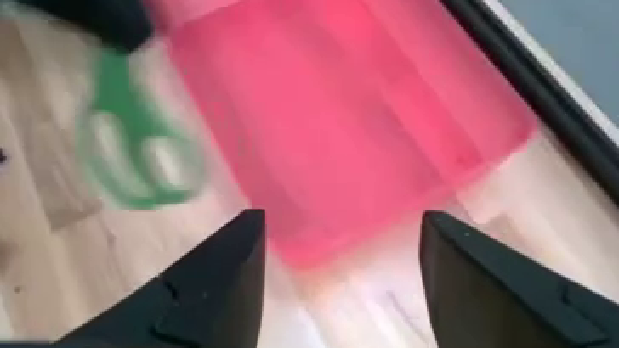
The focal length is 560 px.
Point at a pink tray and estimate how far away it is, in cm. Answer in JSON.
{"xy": [366, 112], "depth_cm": 43.1}
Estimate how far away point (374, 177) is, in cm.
40.6
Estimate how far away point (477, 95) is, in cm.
40.0
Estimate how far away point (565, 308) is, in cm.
6.7
